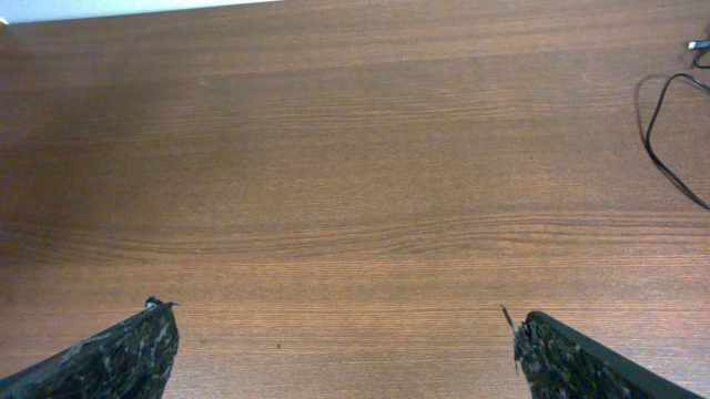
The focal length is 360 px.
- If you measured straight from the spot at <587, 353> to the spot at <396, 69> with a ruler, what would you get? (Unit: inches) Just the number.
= 18.8
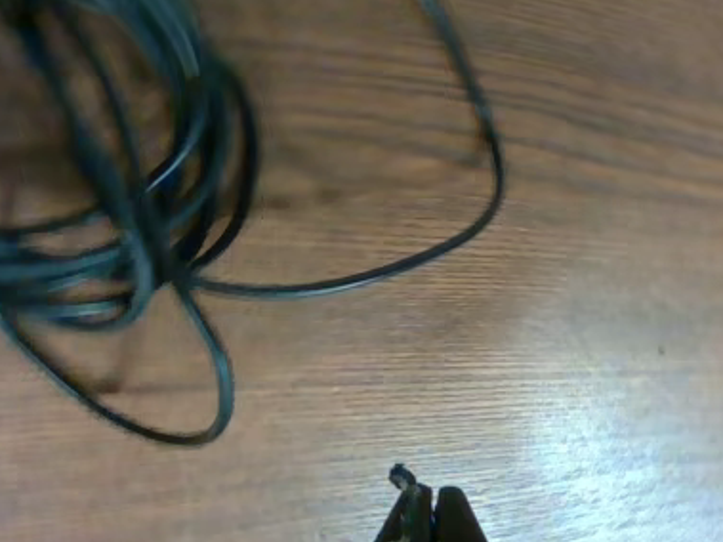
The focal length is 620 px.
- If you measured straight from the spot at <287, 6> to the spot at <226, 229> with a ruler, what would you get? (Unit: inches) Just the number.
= 2.5
